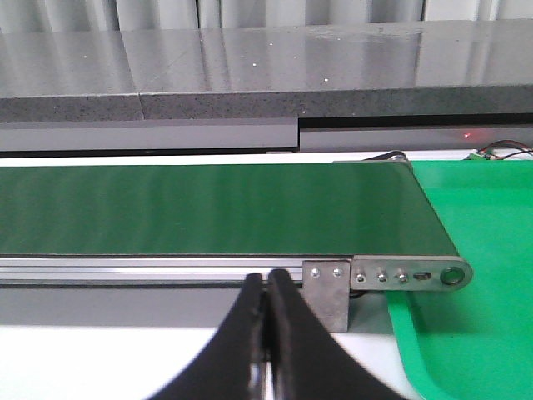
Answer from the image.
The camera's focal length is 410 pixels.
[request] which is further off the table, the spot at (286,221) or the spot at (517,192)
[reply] spot at (286,221)
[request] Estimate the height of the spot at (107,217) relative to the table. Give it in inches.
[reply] 2.8
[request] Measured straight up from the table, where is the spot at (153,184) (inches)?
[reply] 2.7
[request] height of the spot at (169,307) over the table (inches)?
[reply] 0.0
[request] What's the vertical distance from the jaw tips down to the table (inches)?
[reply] 6.7
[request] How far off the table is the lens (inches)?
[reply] 10.1
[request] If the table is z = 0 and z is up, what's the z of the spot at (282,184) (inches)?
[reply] 2.7
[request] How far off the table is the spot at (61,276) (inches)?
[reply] 2.1
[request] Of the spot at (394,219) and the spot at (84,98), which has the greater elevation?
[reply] spot at (84,98)
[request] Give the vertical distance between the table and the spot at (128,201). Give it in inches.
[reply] 2.8
